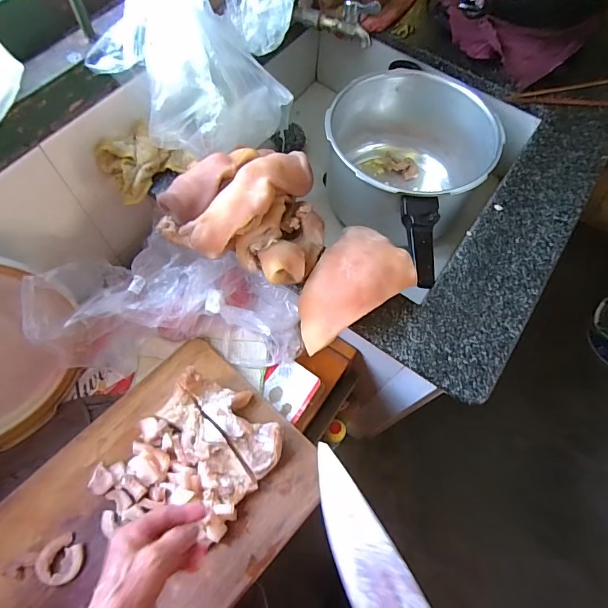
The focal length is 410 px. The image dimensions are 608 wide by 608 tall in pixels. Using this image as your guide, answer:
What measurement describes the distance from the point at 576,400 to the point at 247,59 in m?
1.331

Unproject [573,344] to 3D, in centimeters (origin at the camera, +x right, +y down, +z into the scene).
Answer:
(86.6, 13.2, 131.0)

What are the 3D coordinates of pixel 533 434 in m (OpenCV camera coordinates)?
(0.698, 0.395, 1.237)

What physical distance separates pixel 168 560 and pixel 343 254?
0.360 m

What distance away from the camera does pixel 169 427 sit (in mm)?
535

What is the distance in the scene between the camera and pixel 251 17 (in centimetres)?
56.2

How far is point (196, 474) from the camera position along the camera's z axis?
19.61 inches

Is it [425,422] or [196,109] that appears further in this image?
[425,422]

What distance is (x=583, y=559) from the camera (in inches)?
44.39

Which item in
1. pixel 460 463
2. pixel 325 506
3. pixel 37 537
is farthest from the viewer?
pixel 460 463

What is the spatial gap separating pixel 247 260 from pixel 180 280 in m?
0.123

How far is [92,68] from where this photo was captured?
478 millimetres

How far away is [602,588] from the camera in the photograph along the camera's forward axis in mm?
1109

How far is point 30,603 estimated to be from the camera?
0.459 metres

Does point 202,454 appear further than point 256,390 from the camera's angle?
No

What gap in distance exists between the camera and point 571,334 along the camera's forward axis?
1.318 meters

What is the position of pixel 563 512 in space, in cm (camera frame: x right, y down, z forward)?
(73.6, 59.1, 115.7)

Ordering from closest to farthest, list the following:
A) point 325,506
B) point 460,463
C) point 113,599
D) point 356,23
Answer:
point 113,599 < point 325,506 < point 356,23 < point 460,463

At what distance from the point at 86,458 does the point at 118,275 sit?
249 mm

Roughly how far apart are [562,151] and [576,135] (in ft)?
0.156

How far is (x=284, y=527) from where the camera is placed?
49.8 centimetres

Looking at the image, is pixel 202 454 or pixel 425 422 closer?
pixel 202 454

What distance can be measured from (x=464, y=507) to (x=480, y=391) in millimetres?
861
